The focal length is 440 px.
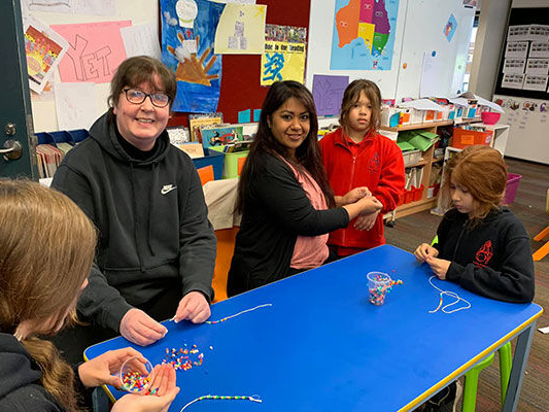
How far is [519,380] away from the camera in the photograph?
162 cm

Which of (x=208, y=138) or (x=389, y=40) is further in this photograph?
(x=389, y=40)

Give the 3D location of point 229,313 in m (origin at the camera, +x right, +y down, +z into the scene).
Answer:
(-0.14, 0.33, 1.37)

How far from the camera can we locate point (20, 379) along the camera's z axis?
0.67 meters

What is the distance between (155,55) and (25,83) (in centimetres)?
94

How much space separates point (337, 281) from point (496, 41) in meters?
6.83

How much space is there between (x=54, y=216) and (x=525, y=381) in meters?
2.41

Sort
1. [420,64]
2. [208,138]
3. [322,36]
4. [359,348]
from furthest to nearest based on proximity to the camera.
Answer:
[420,64] > [322,36] > [208,138] > [359,348]

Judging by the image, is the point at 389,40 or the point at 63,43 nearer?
the point at 63,43

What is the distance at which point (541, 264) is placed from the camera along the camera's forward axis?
369cm

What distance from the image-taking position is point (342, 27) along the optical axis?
370 cm

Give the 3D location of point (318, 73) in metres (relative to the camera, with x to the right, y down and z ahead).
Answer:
(0.37, -1.10, 3.64)

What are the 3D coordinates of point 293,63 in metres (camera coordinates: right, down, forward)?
(0.14, -1.10, 3.41)

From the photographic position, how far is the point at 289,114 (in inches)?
74.9

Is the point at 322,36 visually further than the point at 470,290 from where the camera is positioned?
Yes

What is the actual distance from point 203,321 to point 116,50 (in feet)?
5.88

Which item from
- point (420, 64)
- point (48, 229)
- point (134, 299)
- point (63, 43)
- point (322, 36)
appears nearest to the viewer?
point (48, 229)

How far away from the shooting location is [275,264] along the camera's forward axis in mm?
1878

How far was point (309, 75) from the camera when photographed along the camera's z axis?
11.7 feet

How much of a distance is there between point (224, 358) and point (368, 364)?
38 centimetres

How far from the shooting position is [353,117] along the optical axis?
2.36 m

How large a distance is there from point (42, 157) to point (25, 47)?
0.49 meters

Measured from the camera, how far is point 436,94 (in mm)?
5024
